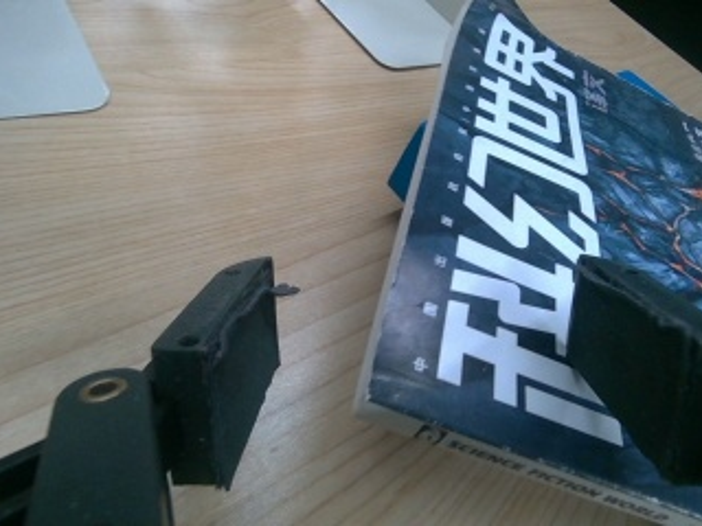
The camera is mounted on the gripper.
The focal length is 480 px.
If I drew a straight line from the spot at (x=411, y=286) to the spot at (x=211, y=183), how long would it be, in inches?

My estimate is 4.2 in.

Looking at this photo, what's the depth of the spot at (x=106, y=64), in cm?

I'd estimate 18.5 cm.

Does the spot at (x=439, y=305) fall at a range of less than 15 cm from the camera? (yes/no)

yes

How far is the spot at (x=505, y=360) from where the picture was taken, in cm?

Roughly 8.4 cm from the viewpoint.

